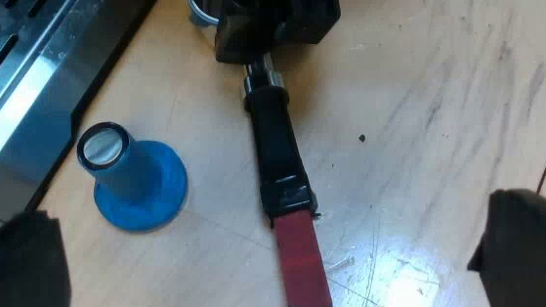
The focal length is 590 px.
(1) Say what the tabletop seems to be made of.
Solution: The tabletop seems to be made of light-coloured wood or a wood-look laminate.
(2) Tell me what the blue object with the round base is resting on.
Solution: The blue object is resting on the light wooden surface.
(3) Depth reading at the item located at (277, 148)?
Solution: It's 30.9 cm away.
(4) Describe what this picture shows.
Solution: A blue object with a round base and a black-and-red handled tool lie on a worn, light wooden surface beside a dark metallic appliance or tray, with dark gripper fingers at the edges.
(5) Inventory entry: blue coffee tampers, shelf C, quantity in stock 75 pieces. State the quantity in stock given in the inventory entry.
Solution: The quantity in stock is 75 pieces.
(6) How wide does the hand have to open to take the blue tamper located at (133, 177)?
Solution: Close to 4.8 cm.
